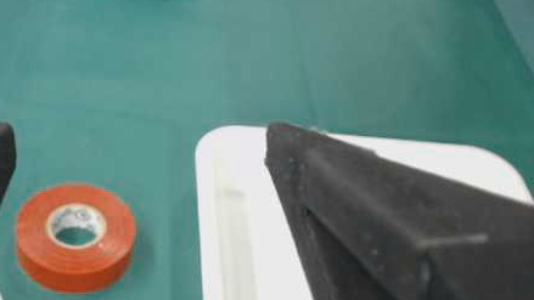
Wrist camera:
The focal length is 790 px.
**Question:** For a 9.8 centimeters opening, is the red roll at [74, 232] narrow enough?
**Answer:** Yes.

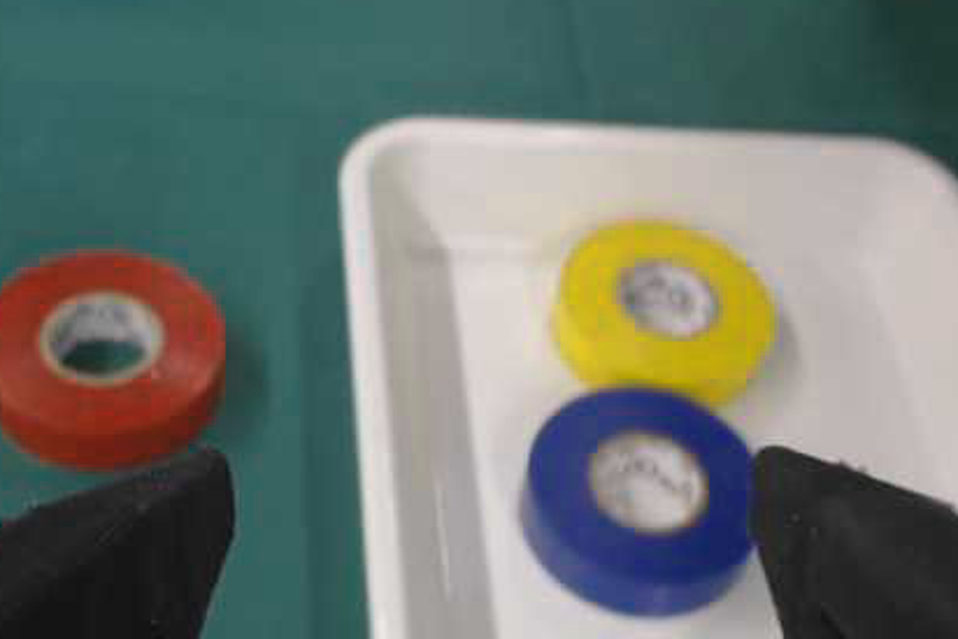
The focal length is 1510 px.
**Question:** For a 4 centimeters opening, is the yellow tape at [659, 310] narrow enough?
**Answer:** No.

